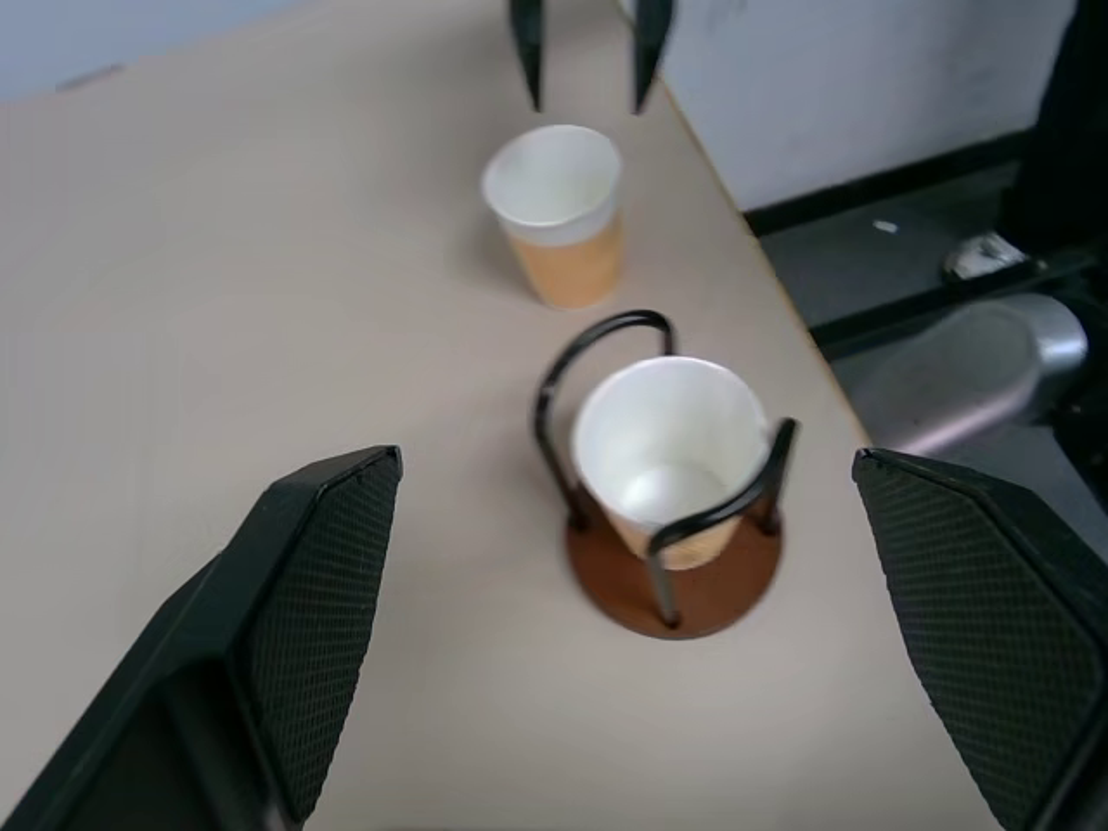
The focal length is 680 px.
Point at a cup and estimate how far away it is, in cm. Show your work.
Position in the image: (551, 180)
Opposite edges: (528, 133), (612, 288)
Apparent span = √((612 - 528)² + (288 - 133)²) = 176 px
Real span ≈ 9.5 cm
Depth = focal length × real span / apparent span = 680 × 9.5 / 176 = 36.7 cm
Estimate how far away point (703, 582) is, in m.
0.315
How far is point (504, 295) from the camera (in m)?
0.414
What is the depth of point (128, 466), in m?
0.402
